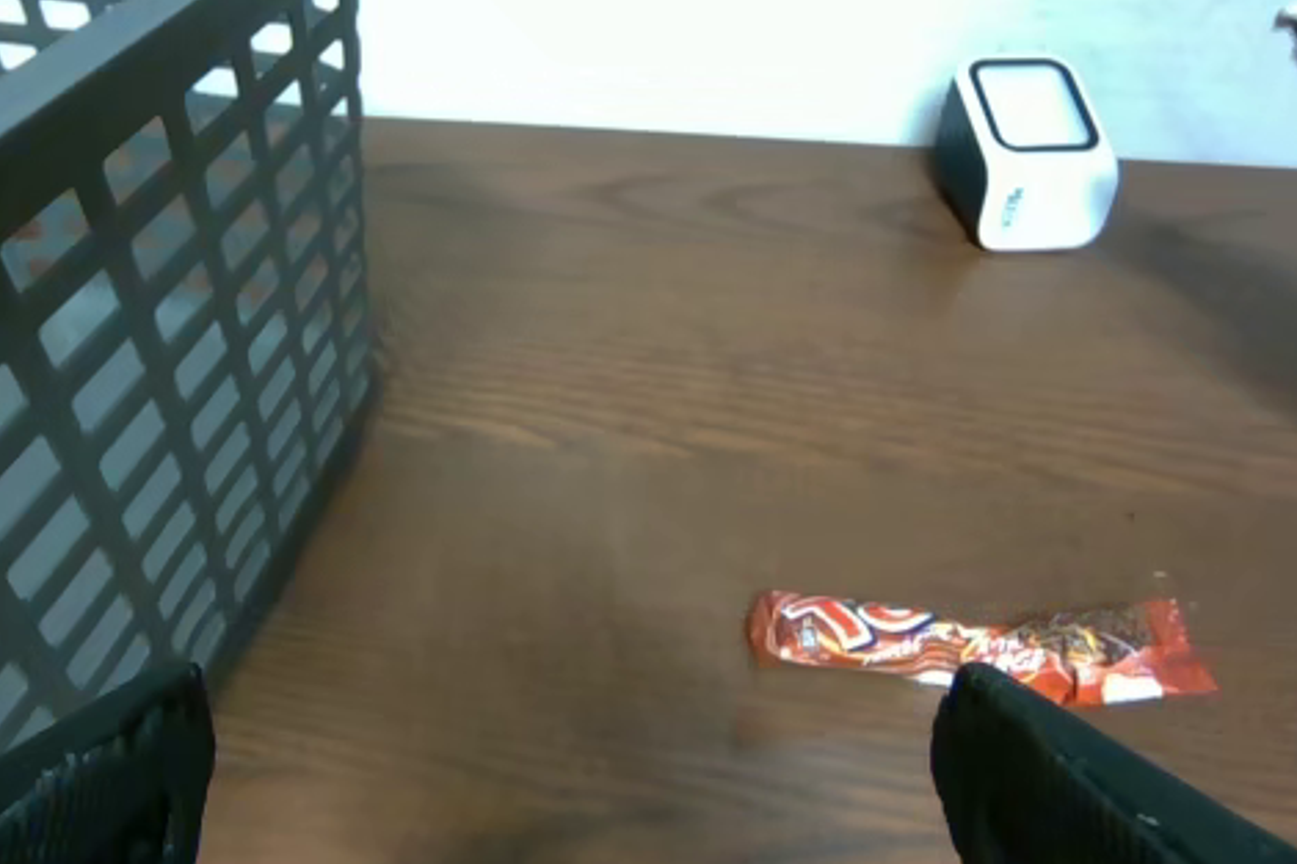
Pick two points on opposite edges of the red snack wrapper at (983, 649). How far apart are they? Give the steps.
Actual span ≈ 19.1 cm
Opposite edges: (751, 645), (1192, 654)
Span in the image = √((1192 - 751)² + (654 - 645)²) = 441 px
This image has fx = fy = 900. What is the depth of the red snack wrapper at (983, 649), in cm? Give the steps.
Depth = focal length · actual span / span in the image = 900 · 19.1 / 441 = 39.0 cm
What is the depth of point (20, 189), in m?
0.175
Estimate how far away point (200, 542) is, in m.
0.303
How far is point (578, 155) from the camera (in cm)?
67.0
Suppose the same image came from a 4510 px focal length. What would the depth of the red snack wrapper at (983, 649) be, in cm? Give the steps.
Depth = focal length · actual span / span in the image = 4510 · 19.1 / 441 = 195.3 cm
